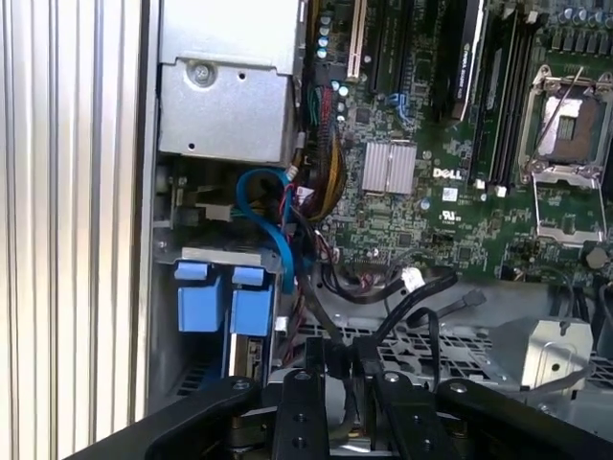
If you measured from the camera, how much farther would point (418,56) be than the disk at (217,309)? Around 10.3 cm.
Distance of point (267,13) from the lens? Around 18.1 cm.
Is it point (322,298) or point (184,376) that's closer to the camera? Point (184,376).
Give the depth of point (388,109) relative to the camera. Around 32.6 cm.
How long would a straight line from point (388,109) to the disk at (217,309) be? Around 22.2 cm.
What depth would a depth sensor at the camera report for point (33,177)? Around 35.2 cm.
